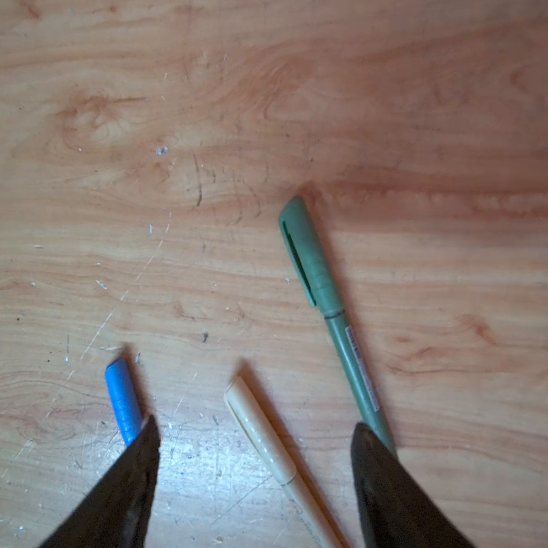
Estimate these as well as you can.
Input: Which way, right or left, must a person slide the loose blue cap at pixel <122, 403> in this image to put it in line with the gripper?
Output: right
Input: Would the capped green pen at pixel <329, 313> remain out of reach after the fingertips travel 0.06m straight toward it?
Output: Yes
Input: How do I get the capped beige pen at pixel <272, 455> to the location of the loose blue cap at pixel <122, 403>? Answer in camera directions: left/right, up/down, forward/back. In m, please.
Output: left 0.089, up 0.020, forward 0.016
